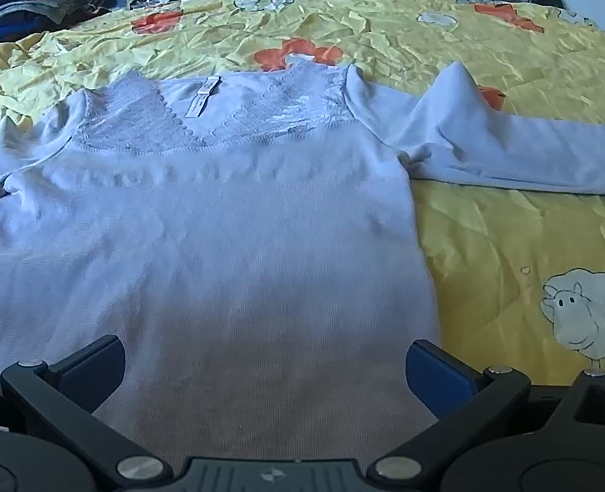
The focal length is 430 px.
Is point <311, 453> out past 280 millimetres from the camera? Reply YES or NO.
NO
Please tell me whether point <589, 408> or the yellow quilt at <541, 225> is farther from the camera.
the yellow quilt at <541, 225>
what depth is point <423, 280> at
about 208 millimetres
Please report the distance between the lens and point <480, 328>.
about 198 millimetres
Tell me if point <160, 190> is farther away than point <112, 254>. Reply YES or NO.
YES
